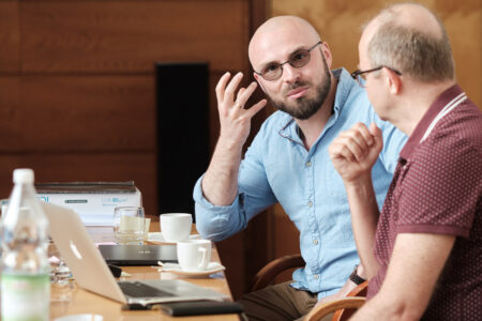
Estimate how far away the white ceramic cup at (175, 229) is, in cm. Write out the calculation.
Edges: (159, 224), (192, 224)
Physical size ≈ 8.3 cm
Apparent size = 192 − 159 = 33 px
Focal length ≈ 1320 px
Distance = focal length × physical size ÷ apparent size = 1320 × 8.3 ÷ 33 = 332.0 cm
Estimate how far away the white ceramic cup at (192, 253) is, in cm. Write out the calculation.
Edges: (176, 254), (211, 254)
Physical size ≈ 7.8 cm
Apparent size = 211 − 176 = 35 px
Distance = focal length × physical size ÷ apparent size = 1320 × 7.8 ÷ 35 = 294.2 cm
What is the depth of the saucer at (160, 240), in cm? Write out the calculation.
Edges: (147, 238), (199, 238)
Physical size ≈ 13.6 cm
Apparent size = 199 − 147 = 52 px
Distance = focal length × physical size ÷ apparent size = 1320 × 13.6 ÷ 52 = 345.2 cm
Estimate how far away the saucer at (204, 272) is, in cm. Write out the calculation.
Edges: (160, 270), (225, 268)
Physical size ≈ 14.4 cm
Apparent size = √((225 − 160)² + (270 − 268)²) = 65 px
Distance = focal length × physical size ÷ apparent size = 1320 × 14.4 ÷ 65 = 292.4 cm
